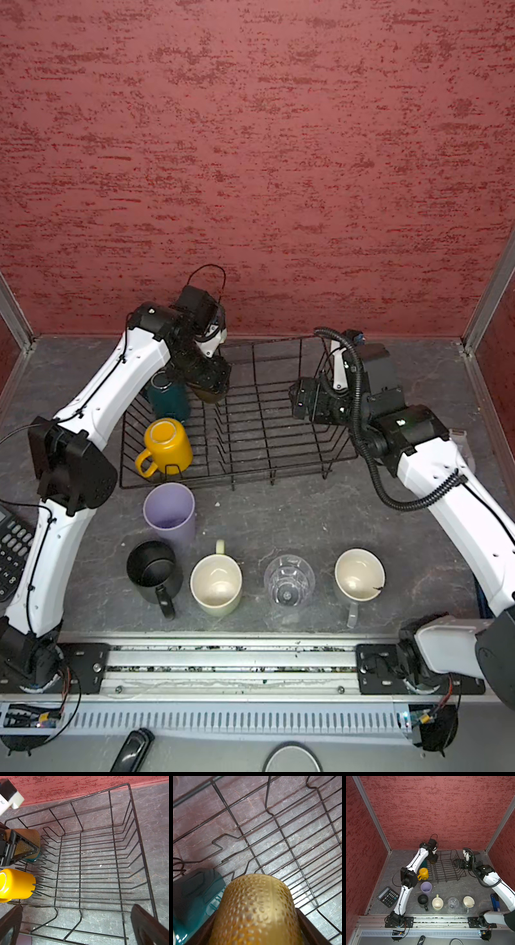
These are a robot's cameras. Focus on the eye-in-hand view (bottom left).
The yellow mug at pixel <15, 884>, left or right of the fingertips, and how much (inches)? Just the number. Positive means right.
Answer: -6.7
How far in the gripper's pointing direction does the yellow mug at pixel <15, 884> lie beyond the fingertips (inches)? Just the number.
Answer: 7.0
